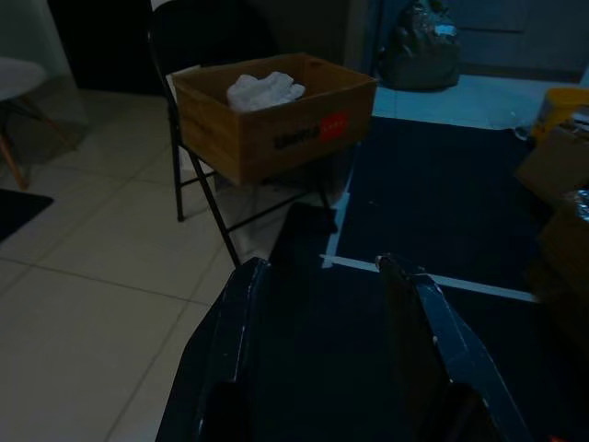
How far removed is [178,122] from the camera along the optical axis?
3.313ft

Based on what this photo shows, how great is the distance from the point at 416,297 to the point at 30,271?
55.71 inches

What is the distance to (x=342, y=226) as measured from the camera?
136.1 cm

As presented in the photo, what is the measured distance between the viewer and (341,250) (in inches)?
49.81

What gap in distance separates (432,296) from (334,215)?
1.341 metres

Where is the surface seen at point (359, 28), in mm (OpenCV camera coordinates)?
(189, -584, 1153)

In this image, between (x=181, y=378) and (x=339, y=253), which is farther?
(x=339, y=253)

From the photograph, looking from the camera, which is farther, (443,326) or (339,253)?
(339,253)

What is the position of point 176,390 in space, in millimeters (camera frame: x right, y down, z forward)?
(-22, 31, 68)

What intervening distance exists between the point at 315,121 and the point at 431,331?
34.18 inches

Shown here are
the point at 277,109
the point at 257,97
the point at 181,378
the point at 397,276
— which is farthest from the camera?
the point at 257,97

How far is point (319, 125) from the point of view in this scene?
92.0 cm

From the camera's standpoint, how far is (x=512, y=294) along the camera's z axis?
112.1 cm

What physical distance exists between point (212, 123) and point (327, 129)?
28.1 cm

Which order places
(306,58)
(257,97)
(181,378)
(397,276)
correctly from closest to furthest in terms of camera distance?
1. (181,378)
2. (397,276)
3. (257,97)
4. (306,58)

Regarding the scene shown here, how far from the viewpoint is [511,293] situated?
1.124 meters

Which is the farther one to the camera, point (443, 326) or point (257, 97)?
point (257, 97)

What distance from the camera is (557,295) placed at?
1018 millimetres

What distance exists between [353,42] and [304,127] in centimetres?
47.7

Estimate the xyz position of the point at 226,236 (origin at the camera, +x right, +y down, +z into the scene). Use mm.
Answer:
(-206, 49, 1100)

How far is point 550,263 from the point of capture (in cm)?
102.2

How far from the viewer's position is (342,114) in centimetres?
95.3

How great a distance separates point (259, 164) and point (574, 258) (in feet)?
2.667
